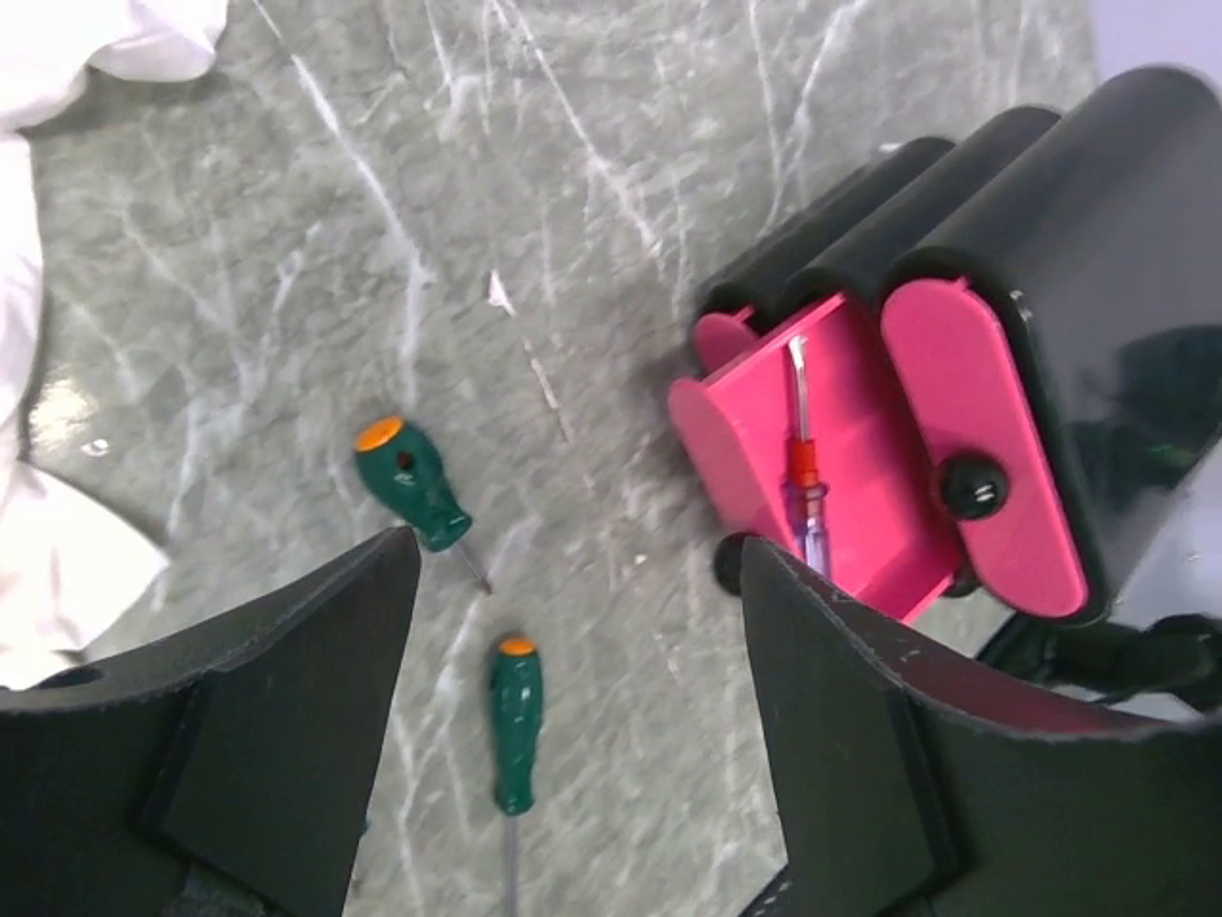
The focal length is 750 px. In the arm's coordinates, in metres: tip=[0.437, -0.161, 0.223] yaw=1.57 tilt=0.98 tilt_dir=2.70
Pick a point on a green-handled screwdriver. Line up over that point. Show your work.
Green-handled screwdriver: pixel (401, 469)
Where the gripper would land: (341, 487)
Offset right in the picture ≈ 0.018 m
Offset up in the picture ≈ 0.009 m
Picture right, in the arm's axes = (cos(yaw), sin(yaw)) = (cos(1.57), sin(1.57)) = (0.001, 1.000)
Picture up, in the arm's axes = (-sin(yaw), cos(yaw)) = (-1.000, 0.001)
Move = offset right · picture right + offset up · picture up = 0.018 · (0.001, 1.000) + 0.009 · (-1.000, 0.001) = (-0.009, 0.018) m
Target = tip + move = (0.437, -0.161) + (-0.009, 0.018) = (0.428, -0.143) m
Distance to move = √((-0.009)² + 0.018²) = 0.02012 m
Lined up before moving (within 0.02 m)? 0.02012 ≥ 0.02, so no
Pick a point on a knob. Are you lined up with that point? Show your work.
Knob: pixel (974, 486)
Where the gripper would land: (341, 487)
Offset right in the picture ≈ 0.215 m
Offset up in the picture ≈ 0.005 m
Picture right, in the arm's axes = (cos(yaw), sin(yaw)) = (cos(1.57), sin(1.57)) = (0.001, 1.000)
Picture up, in the arm's axes = (-sin(yaw), cos(yaw)) = (-1.000, 0.001)
Move = offset right · picture right + offset up · picture up = 0.215 · (0.001, 1.000) + 0.005 · (-1.000, 0.001) = (-0.005, 0.215) m
Target = tip + move = (0.437, -0.161) + (-0.005, 0.215) = (0.432, 0.054) m
Distance to move = √((-0.005)² + 0.215²) = 0.215 m
Lined up (within 0.02 m)? 0.215 ≥ 0.02, so no
